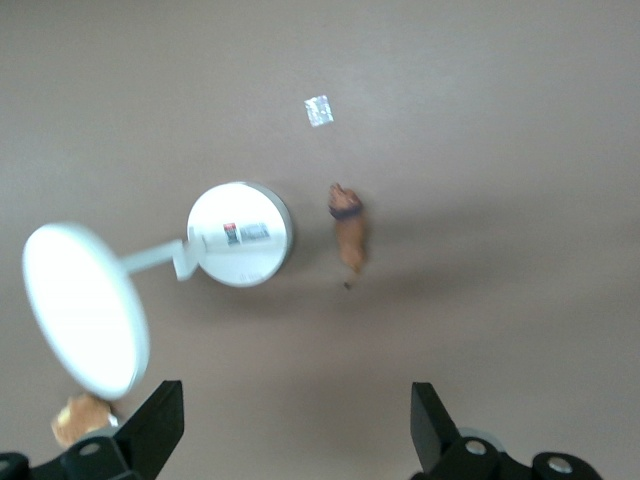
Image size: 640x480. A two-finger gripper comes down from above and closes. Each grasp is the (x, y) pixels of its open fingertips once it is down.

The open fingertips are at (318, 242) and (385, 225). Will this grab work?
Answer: Yes

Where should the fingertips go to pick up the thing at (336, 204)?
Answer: [[314, 228], [384, 236]]

